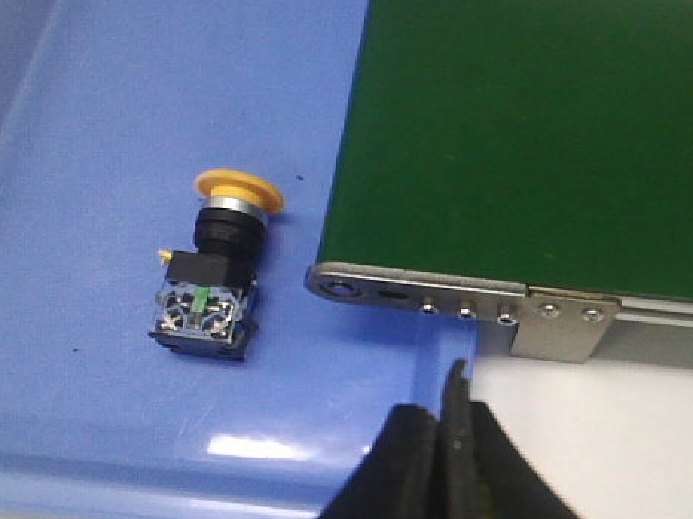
(1) If this image were displayed normally, would the part of the blue tray at [82, 124] show up on the right or left half? Format: JSON
Solution: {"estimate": "left"}
(2) If the button at [211, 263] swapped spots with whatever lies at the centre of the frame, would the button at [211, 263] head right or left? Format: JSON
Solution: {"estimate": "right"}
(3) Suppose another picture is butted against this photo's right edge. Is the blue tray at [82, 124] nearer that shared border than the opposite edge? Format: JSON
Solution: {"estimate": "no"}
